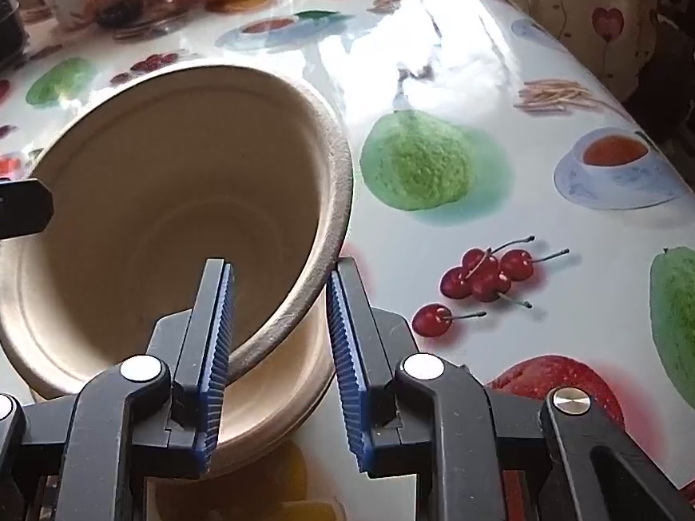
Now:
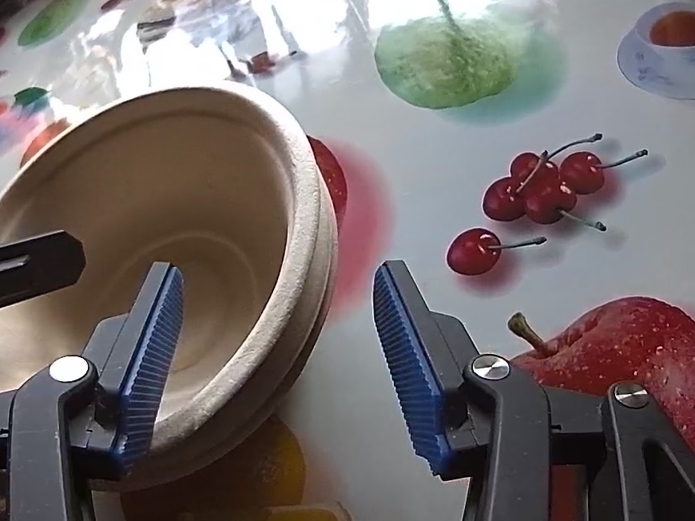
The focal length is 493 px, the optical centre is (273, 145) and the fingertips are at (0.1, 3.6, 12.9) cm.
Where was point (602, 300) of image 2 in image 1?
[527, 357]
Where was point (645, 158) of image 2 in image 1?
[566, 255]
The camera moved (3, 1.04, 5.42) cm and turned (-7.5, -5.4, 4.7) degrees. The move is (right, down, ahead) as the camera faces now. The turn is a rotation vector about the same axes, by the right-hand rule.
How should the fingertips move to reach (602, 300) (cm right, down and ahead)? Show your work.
Match in image 1: (527, 357)
Lens distortion: too large to triangulate
Estimated depth ~ 12.3 cm
Right of the camera ~ 10.3 cm
Down from the camera ~ 4.8 cm
From the fingertips = (right, down, depth) - fingertips = (10.3, 4.8, 12.3) - (0.1, 3.6, 12.9) = (10.2, 1.2, -0.6) cm
Would the fingertips close on that exact spot? no
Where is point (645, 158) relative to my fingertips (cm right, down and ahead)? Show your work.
Match in image 1: (566, 255)
Lens distortion: too large to triangulate
Estimated depth ~ 14.4 cm
Right of the camera ~ 13.7 cm
Down from the camera ~ 0.5 cm
From the fingertips = (right, down, depth) - fingertips = (13.7, 0.5, 14.4) - (0.1, 3.6, 12.9) = (13.6, -3.1, 1.5) cm
Would the fingertips close on that exact spot? no
